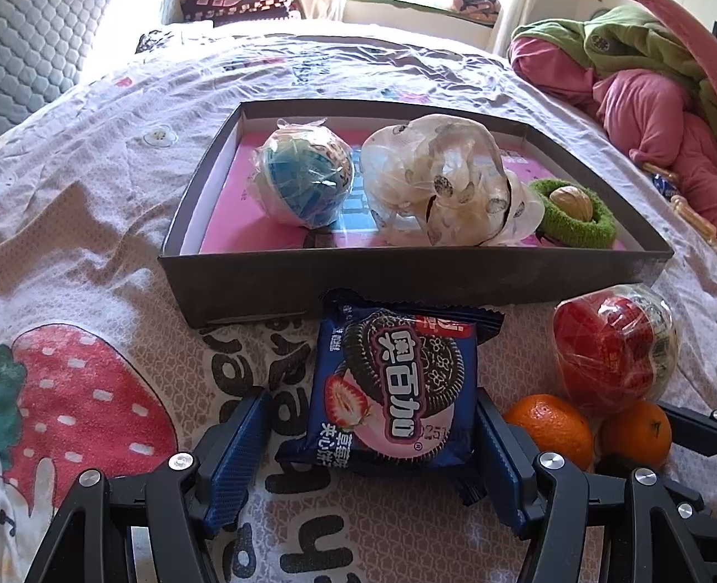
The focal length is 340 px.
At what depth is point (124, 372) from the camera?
0.104 meters

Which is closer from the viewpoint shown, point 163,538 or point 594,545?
point 163,538

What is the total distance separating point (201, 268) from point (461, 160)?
10.2cm

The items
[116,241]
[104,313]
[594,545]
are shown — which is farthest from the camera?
[116,241]

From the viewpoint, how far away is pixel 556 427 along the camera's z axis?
0.317 feet

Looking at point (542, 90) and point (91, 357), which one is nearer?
point (91, 357)

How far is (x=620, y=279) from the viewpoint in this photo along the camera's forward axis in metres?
0.166

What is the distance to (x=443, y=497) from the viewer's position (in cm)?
10.0

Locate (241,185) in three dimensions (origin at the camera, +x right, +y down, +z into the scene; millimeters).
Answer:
(-77, -70, 209)

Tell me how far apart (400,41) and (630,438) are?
1.026 metres

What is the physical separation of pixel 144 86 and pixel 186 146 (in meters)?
0.276

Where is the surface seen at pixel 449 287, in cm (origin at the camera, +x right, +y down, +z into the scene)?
(3.9, -0.2, 14.4)

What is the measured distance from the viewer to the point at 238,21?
3.931ft

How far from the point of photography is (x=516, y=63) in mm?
771

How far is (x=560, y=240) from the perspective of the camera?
7.60 inches

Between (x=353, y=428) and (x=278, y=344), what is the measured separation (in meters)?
0.048

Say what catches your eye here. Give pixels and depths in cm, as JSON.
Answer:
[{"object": "dark tray", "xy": [377, 276], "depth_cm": 13.3}, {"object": "crumpled white bag", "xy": [442, 182], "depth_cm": 12.4}, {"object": "bedspread", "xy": [97, 266], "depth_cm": 15.9}, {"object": "red wrapped egg", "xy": [614, 352], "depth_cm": 9.5}, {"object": "blue wrapped ball", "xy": [306, 179], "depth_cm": 14.2}, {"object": "cookie packet", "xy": [395, 393], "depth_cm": 9.8}]

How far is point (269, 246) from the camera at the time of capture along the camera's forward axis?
6.57 inches
